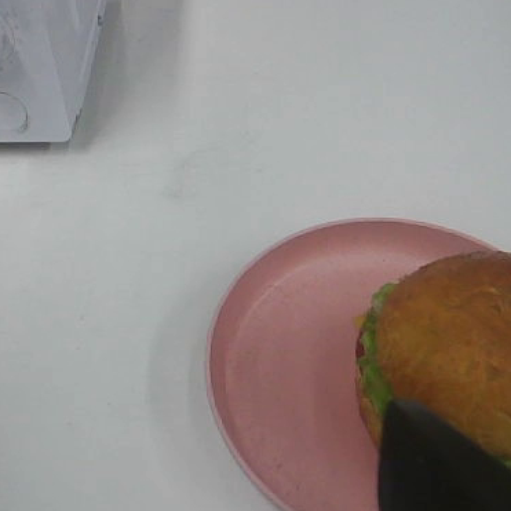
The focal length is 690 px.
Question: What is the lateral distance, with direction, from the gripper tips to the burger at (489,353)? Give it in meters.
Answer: 0.133 meters right

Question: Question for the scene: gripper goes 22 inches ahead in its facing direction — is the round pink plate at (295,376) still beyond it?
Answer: no

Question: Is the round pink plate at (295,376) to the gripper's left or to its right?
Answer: right

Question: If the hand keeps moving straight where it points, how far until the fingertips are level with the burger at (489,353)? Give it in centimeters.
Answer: 15.9 centimeters

